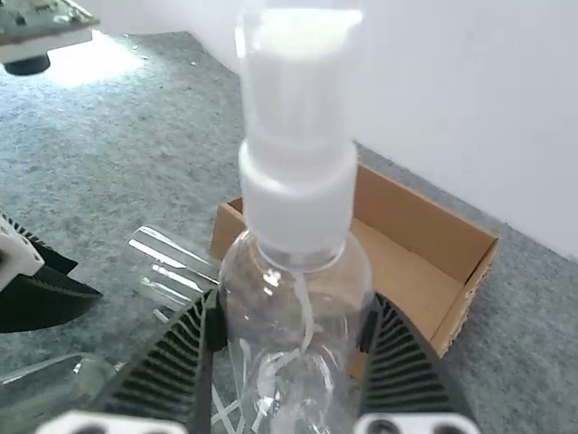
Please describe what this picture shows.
A robotic gripper with black fingers holds a clear bottle with a white top in front of an open cardboard box, while part of another gripper and some clear plastic items are visible to the left.
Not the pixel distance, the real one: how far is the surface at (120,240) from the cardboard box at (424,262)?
approximately 24.6 cm
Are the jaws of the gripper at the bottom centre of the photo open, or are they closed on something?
Closed on an object.
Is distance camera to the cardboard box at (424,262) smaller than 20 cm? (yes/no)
no
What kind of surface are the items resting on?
They are resting on a speckled grey surface.
